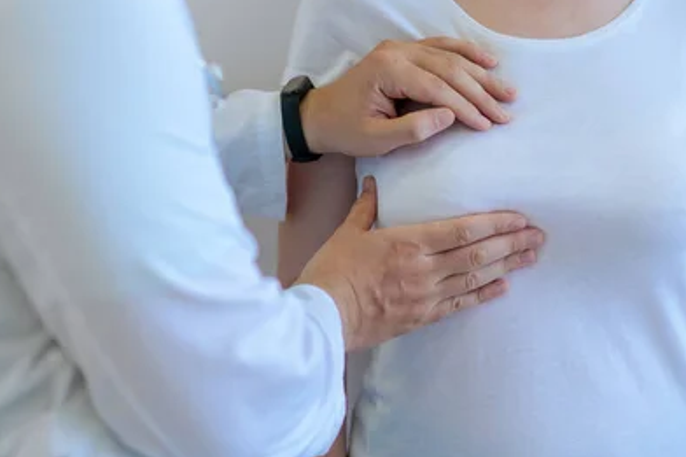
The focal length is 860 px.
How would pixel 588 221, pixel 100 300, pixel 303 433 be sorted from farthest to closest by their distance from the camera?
pixel 588 221 → pixel 303 433 → pixel 100 300

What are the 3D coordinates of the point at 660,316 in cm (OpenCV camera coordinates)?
(35, 10, 96)

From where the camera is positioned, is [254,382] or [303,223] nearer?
[254,382]

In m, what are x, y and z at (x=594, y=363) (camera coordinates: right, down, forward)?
(0.28, 0.15, 0.95)

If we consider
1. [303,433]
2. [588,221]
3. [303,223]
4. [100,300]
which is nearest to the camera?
[100,300]

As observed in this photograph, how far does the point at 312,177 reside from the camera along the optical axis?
1106 millimetres

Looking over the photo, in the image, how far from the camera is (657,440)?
0.98m

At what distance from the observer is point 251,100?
1063 millimetres

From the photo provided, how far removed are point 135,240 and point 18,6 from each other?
0.15m

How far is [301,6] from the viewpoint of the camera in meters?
1.08

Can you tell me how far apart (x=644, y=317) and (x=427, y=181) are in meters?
0.29

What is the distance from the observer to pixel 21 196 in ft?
1.63

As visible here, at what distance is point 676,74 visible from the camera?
96cm

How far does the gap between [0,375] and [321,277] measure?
13.1 inches

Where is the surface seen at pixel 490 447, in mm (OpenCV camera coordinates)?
(164, 242, 967)

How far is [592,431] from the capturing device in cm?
96

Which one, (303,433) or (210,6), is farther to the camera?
(210,6)

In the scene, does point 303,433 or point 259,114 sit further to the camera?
point 259,114

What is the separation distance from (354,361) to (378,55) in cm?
45

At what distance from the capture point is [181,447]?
1.94 ft

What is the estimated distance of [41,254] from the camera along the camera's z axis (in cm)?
51

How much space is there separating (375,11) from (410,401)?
46 cm

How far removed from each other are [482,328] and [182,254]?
19.8 inches
